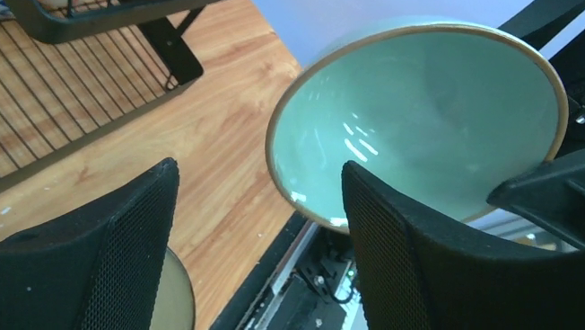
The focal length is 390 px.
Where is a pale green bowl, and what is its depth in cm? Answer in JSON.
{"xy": [426, 100], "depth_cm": 17.3}
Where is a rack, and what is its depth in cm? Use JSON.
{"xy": [1, 92], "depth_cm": 37.4}
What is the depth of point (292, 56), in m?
0.794
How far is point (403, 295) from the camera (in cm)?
8.5
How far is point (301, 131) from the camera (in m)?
0.179
